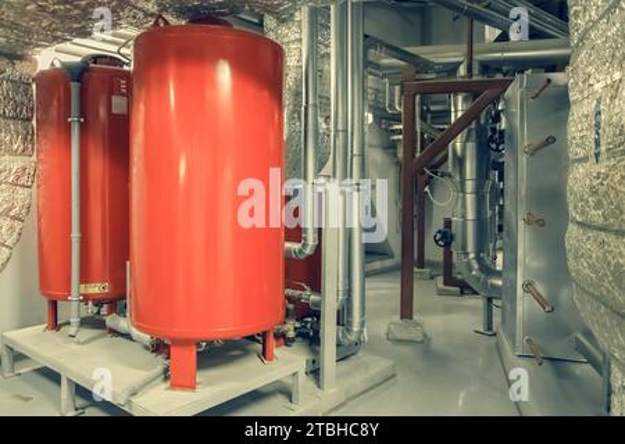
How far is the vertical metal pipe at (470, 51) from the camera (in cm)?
332.4
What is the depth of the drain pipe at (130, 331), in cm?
210.5
